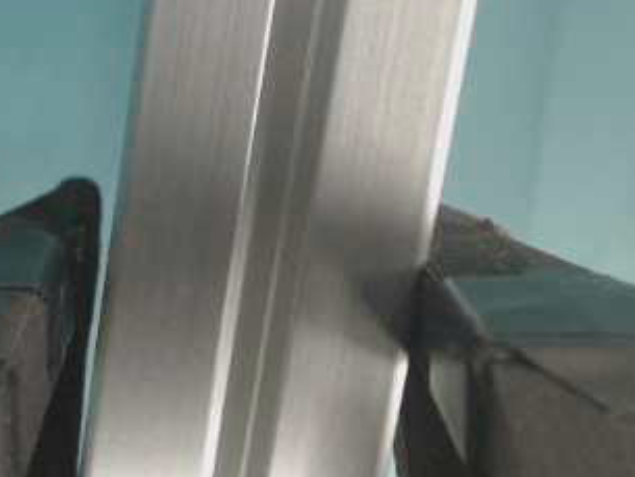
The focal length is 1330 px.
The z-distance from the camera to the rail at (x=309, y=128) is 12.1 centimeters.
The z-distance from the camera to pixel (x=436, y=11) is 11.9 centimeters.
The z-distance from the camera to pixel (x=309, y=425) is 12.9 centimeters.
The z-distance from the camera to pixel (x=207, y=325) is 12.5 centimeters.
